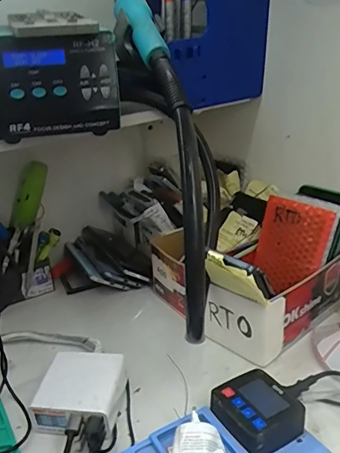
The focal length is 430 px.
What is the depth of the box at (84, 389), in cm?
48.9
